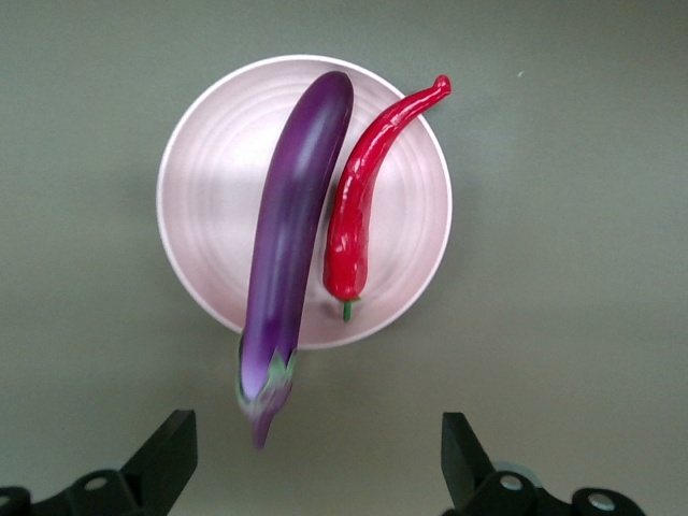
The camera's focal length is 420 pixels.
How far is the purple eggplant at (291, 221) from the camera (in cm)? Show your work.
Real size ≈ 22.7 cm
Edges: (248, 418), (324, 74)
Apparent size = √((324 − 248)² + (418 − 74)²) = 352 px
Distance from the camera = focal length × real size ÷ apparent size = 420 × 22.7 ÷ 352 = 27.1 cm
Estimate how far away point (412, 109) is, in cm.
27.2
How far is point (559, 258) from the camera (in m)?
0.326
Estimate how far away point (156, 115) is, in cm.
27.9
